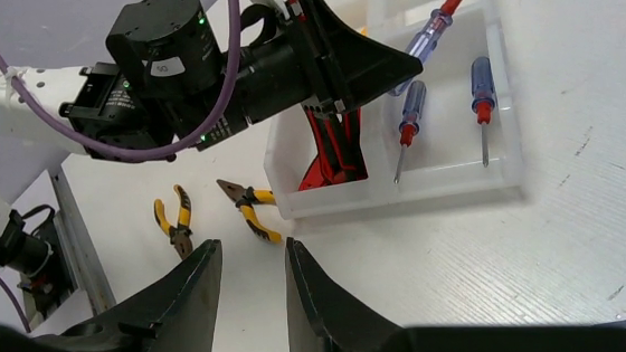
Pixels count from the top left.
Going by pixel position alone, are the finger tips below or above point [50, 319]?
Above.
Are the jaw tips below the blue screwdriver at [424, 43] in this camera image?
Yes.
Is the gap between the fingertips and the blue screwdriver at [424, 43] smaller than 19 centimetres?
No.
